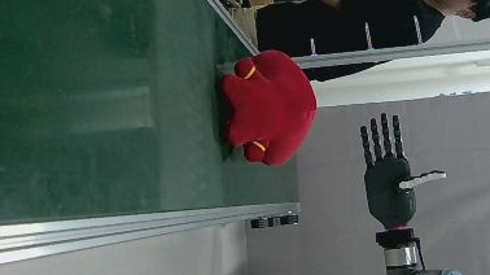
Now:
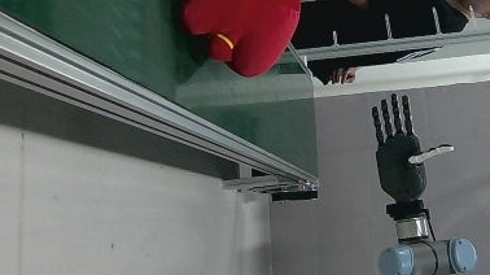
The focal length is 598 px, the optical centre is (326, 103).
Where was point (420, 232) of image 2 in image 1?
[409, 260]
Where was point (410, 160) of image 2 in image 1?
[400, 185]
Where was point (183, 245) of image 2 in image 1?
out of view
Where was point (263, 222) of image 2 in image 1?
[240, 242]
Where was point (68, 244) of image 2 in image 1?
out of view
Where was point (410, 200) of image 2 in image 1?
[400, 228]
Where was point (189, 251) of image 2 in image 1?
out of view
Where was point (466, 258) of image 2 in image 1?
out of view
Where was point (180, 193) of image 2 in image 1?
[158, 240]
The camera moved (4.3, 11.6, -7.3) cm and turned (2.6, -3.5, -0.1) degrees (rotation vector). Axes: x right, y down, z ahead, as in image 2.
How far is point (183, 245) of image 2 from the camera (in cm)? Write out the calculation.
In image 1: out of view, so can't triangulate
Estimated depth ≈ 110.8 cm
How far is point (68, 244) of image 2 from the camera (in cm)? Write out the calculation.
In image 1: out of view, so can't triangulate
Estimated depth ≈ 74.0 cm
